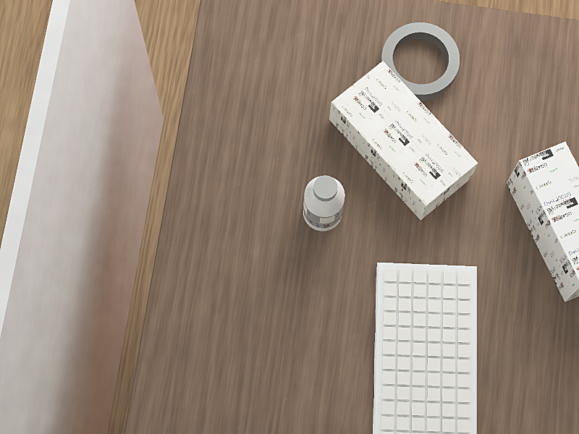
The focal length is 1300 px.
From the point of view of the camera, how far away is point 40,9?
99.56 inches

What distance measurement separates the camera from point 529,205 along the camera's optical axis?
1668 mm

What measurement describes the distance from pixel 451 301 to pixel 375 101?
277mm

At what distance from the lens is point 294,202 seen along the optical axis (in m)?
1.721

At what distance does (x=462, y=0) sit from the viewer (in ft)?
8.335

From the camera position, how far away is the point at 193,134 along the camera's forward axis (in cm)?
174.6

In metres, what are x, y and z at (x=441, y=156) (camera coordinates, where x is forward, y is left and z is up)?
(1.670, -0.195, 0.078)

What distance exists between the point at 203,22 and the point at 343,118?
0.836 feet

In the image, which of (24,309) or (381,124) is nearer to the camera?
(24,309)

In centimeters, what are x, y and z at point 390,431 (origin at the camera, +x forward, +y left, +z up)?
(162.5, -12.6, -26.8)

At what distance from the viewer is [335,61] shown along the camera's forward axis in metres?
1.777

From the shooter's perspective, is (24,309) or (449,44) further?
(449,44)

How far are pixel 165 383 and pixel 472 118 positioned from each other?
543 mm

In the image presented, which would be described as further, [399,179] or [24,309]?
[399,179]

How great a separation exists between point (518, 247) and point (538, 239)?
0.102 ft

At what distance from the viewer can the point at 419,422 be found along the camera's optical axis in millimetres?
1625

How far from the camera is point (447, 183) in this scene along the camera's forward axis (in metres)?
1.660
